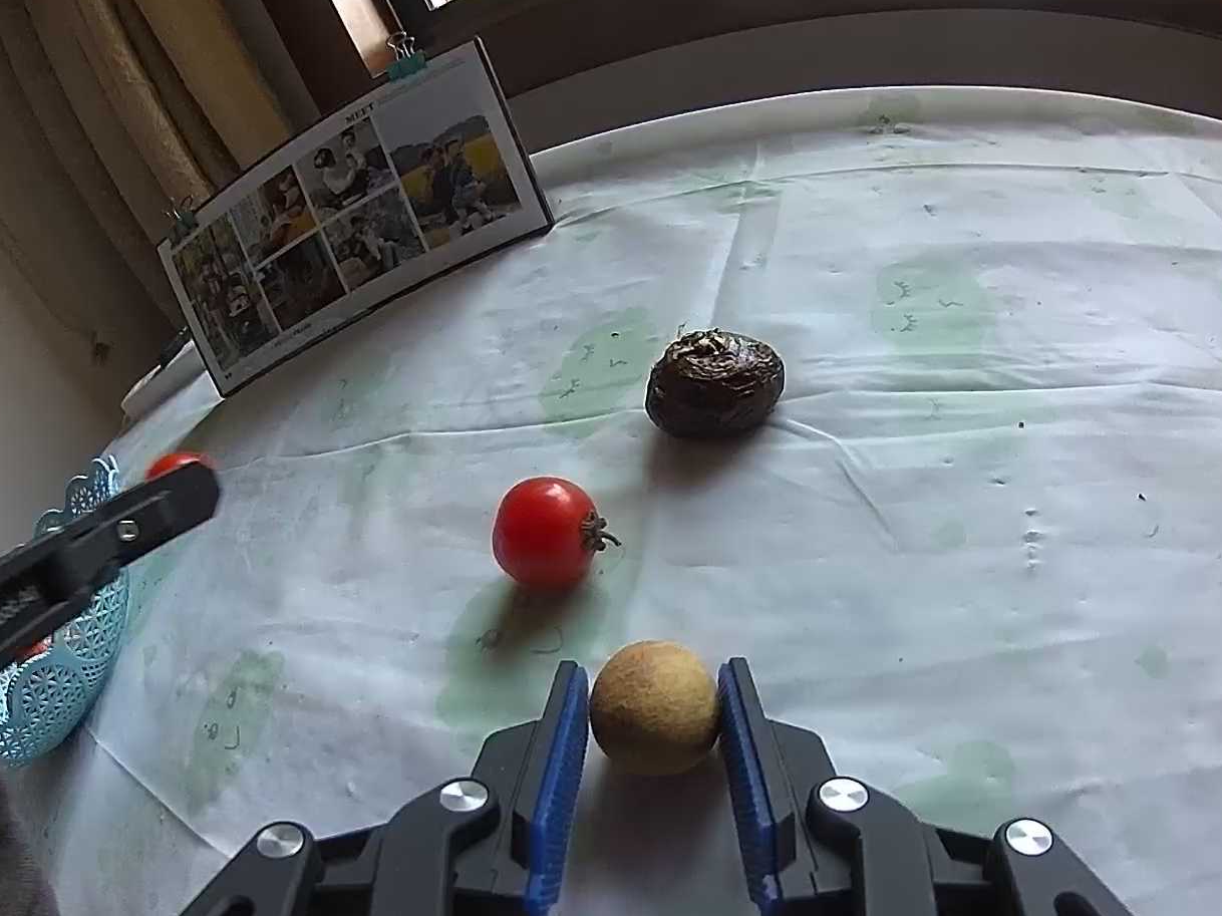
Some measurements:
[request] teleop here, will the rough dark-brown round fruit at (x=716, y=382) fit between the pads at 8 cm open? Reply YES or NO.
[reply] YES.
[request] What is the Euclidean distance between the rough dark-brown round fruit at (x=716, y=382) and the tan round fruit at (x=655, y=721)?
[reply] Approx. 10.0 cm.
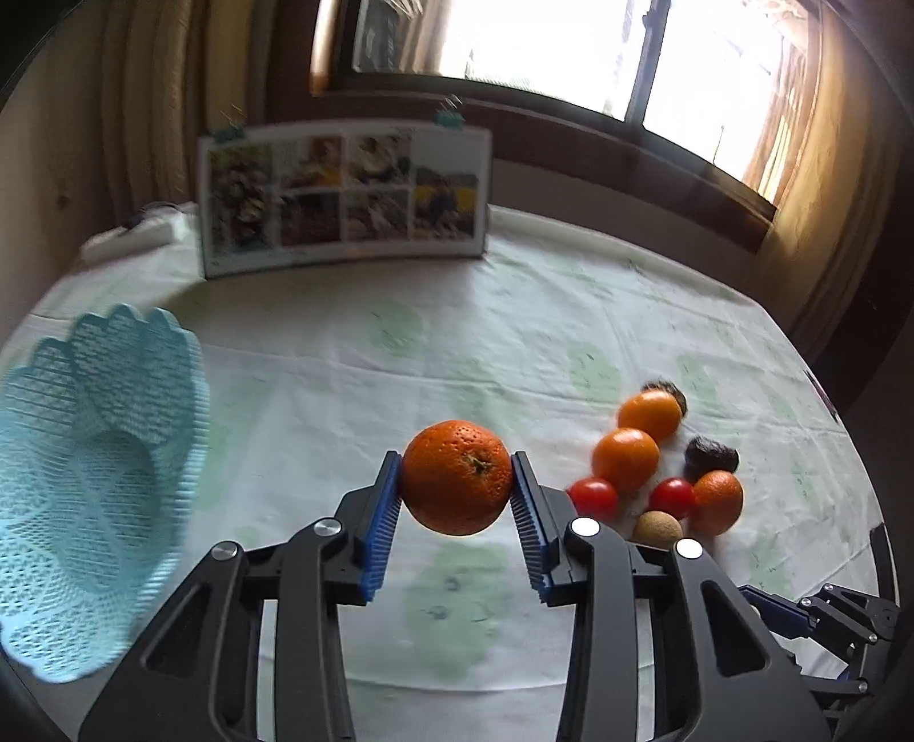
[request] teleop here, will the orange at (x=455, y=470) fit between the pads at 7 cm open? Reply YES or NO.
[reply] YES.
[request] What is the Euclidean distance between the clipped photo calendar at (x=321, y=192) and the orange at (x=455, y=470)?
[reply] Approx. 28.9 cm.
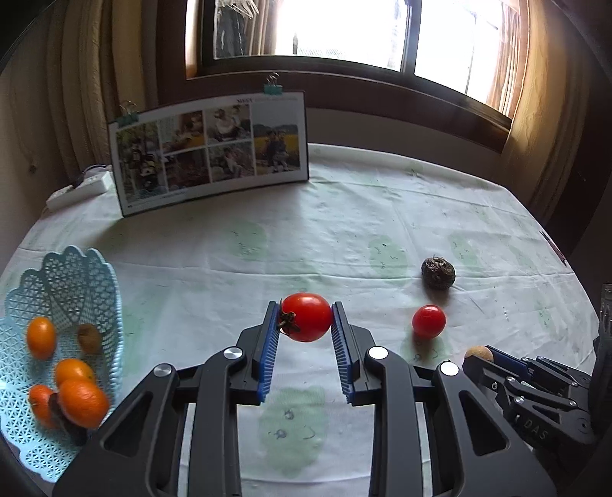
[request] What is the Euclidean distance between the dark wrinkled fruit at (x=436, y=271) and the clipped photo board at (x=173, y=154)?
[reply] Approx. 35.1 cm.
